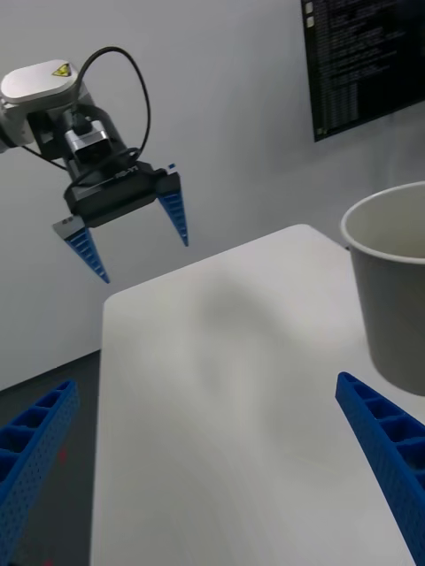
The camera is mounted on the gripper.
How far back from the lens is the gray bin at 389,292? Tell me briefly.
Looks like 0.385 metres.
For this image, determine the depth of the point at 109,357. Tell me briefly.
The depth is 0.711 metres.
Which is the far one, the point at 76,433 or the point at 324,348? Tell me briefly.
I'd go with the point at 76,433.
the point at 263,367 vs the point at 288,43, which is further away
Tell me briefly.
The point at 288,43 lies farther out.
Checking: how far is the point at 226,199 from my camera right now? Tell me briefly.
Estimated at 1.770 metres.
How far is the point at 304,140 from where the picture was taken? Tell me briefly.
Close to 1.744 metres.
